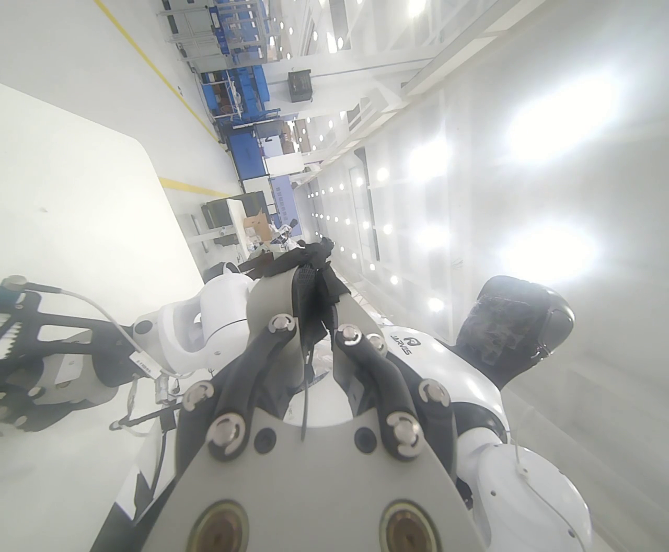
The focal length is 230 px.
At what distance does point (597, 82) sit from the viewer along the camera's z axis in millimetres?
2742

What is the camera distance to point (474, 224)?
438.1 cm

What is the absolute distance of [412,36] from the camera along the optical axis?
479.5 centimetres

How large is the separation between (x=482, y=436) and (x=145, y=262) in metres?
0.79

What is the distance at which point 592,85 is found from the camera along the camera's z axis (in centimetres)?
278.1

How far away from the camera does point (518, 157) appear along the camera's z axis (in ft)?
11.76

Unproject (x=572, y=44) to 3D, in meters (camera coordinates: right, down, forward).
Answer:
(3.105, -2.852, 2.882)

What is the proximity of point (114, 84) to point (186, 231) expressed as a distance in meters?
1.35

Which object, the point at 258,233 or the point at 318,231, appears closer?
the point at 258,233

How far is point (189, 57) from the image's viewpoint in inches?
169.01

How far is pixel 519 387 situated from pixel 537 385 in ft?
1.00

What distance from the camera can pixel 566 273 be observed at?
330.0cm

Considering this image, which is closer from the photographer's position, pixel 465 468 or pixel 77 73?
pixel 465 468

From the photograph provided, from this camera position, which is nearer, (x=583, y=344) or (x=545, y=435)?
(x=583, y=344)

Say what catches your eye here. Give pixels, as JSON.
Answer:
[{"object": "thin black zip tie", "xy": [306, 406]}]

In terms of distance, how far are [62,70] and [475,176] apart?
17.135ft

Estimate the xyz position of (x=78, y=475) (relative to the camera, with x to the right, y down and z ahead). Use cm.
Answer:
(-32.1, 26.5, 30.7)

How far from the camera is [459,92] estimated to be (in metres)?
4.29
